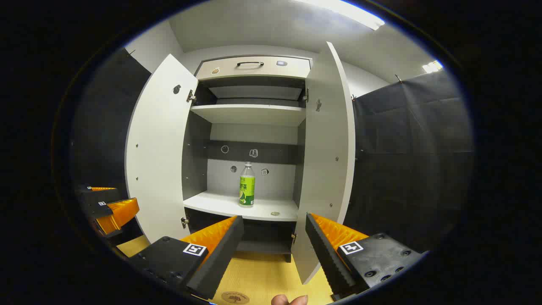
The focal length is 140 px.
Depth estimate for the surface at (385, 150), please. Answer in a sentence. Measured from the camera, the surface at (385, 150) is 74.8 cm away.
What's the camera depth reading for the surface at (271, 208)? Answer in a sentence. The image puts the surface at (271, 208) at a depth of 53.6 cm.
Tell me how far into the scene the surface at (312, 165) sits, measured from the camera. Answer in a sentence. The z-distance from the camera to the surface at (312, 165) is 36.0 cm.
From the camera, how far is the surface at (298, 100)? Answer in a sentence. The image puts the surface at (298, 100) at a depth of 68.8 cm.
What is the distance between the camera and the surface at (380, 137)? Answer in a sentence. In camera coordinates, the surface at (380, 137) has a depth of 80.3 cm.
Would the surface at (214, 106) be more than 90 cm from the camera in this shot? no
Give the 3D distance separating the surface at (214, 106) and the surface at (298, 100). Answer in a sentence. The vector from the surface at (214, 106) to the surface at (298, 100) has a length of 45.2 cm.
